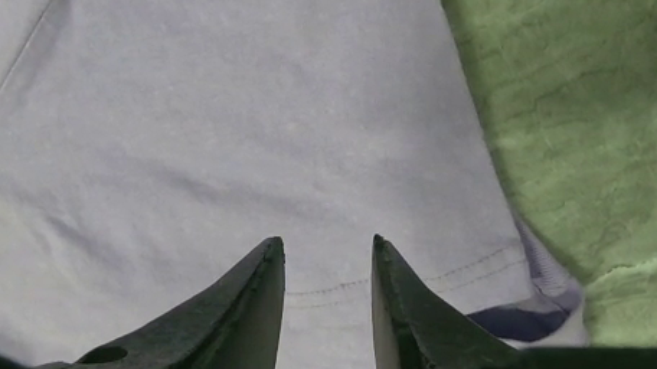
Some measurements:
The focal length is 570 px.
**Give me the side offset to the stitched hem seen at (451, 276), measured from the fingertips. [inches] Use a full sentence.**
The lateral offset of the stitched hem seen at (451, 276) from the gripper fingertips is 1.8 in right.

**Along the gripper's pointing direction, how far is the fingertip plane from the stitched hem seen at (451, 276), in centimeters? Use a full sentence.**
Looking down the gripper's axis, the fingertips are behind the stitched hem seen at (451, 276) by 2.9 cm.

